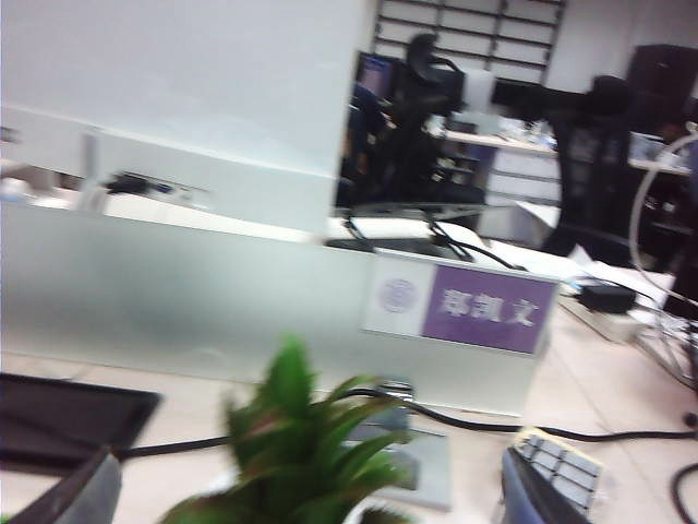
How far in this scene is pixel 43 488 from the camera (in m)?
0.37

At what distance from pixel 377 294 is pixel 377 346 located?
61 millimetres

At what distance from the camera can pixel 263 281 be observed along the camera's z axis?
1.612ft

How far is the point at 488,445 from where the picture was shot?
486 millimetres

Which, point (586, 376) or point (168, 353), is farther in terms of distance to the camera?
point (586, 376)

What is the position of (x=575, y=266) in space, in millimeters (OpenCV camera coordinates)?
(457, 13, 1035)

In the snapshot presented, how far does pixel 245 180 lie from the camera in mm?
592

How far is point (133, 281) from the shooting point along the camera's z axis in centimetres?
49.8

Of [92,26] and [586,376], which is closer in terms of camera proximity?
[92,26]

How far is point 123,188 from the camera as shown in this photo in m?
0.60

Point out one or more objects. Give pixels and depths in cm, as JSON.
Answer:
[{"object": "crown", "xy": [299, 453], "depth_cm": 17.6}]

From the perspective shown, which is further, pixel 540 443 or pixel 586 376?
pixel 586 376

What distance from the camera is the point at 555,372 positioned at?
2.100ft

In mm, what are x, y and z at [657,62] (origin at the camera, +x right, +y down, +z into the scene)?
(3014, -1973, 4966)

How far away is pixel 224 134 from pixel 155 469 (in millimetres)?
366

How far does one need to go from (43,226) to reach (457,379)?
43.8cm

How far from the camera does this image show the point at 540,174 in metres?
3.81

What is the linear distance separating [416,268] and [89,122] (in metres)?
0.45
